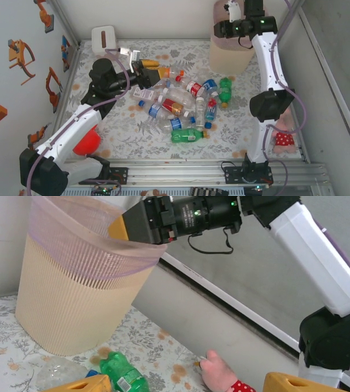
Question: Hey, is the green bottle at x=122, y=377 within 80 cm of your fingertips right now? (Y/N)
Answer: Y.

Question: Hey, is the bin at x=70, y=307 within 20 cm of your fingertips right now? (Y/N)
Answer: N.

